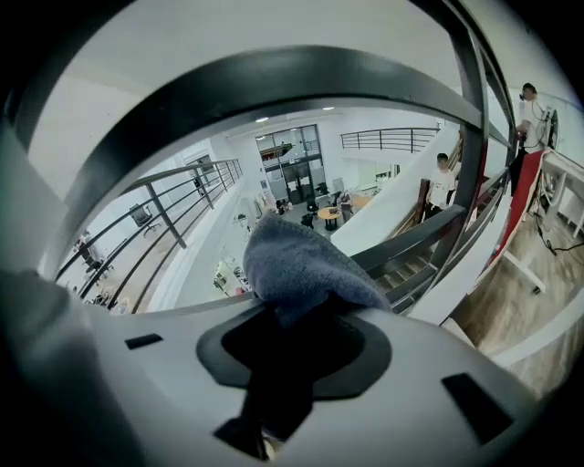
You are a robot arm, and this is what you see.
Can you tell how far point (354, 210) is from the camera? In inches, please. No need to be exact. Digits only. 240
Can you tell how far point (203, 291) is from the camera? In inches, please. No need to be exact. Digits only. 49
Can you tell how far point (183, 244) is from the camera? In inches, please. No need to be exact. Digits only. 61
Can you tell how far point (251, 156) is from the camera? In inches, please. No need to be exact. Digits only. 300
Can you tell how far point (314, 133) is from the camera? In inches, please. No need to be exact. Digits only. 317
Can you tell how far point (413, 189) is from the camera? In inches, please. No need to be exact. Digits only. 93
